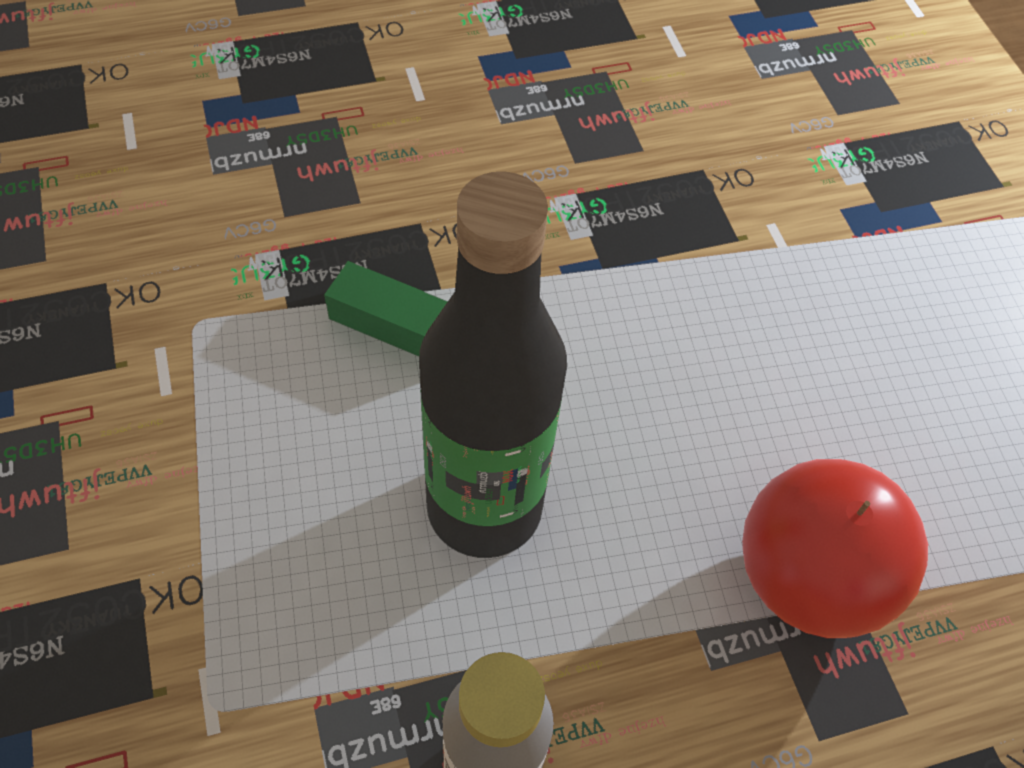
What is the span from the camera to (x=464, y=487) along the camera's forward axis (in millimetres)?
463

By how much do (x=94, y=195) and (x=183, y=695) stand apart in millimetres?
315

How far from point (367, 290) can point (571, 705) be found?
24.5 cm

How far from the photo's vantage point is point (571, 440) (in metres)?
0.565

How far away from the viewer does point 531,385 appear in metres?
0.404

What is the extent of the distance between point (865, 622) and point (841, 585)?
2.5cm

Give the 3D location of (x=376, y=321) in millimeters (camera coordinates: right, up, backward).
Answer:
(-74, 34, -577)

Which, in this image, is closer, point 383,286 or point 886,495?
point 886,495

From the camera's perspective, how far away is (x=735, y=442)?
56.9cm

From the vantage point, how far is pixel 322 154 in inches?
26.13

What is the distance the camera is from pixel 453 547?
20.76 inches

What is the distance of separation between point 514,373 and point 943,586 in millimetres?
277

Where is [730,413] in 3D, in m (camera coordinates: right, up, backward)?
(0.120, -0.016, -0.579)

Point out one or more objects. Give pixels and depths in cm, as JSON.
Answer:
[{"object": "block", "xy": [382, 307], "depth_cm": 57.6}]

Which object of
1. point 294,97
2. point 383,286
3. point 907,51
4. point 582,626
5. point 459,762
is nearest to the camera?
point 459,762

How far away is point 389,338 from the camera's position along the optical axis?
0.586 meters

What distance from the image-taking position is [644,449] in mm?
565

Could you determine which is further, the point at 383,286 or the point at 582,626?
the point at 383,286
